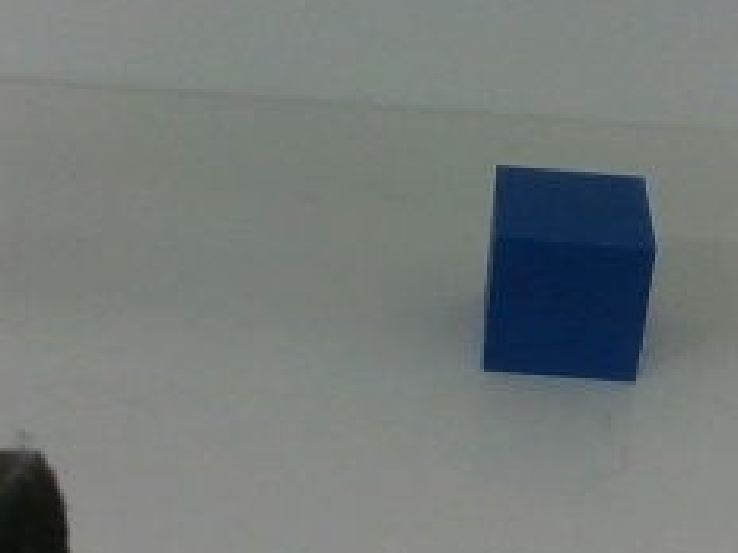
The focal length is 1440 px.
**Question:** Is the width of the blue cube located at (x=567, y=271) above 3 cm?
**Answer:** yes

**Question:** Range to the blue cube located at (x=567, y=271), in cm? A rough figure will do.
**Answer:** 44 cm

